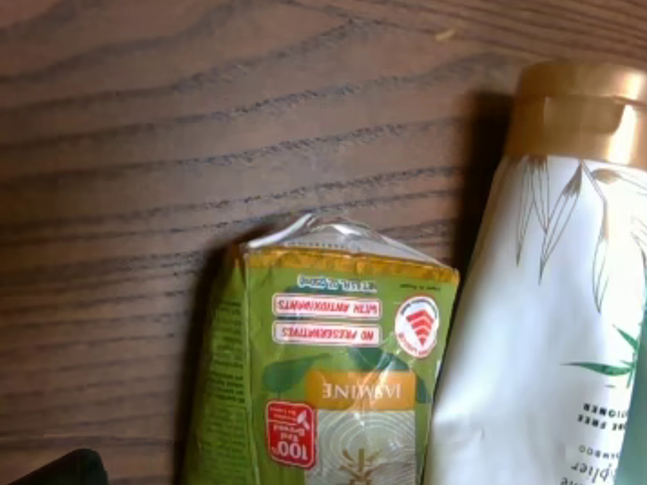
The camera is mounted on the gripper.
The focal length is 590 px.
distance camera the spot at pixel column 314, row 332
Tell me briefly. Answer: Around 0.132 meters.
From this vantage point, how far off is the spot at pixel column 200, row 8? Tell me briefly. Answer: The camera is 0.171 meters from the spot at pixel column 200, row 8.
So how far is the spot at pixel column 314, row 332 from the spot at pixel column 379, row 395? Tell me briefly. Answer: About 0.021 meters, straight-line.
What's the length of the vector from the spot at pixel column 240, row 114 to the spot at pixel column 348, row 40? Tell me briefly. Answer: Around 0.041 meters.
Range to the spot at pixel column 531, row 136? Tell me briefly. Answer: Roughly 0.163 meters from the viewpoint.
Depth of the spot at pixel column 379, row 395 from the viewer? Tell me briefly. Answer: 0.132 meters or so.
